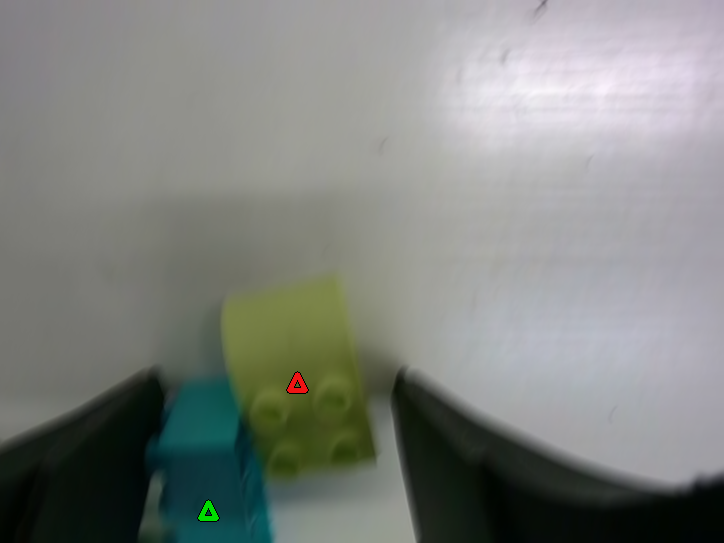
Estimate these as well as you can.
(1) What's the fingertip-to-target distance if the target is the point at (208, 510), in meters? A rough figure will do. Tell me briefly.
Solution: The gap is 0.04m.
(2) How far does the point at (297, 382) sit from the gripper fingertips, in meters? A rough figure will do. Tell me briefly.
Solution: Roughly 0.03m.
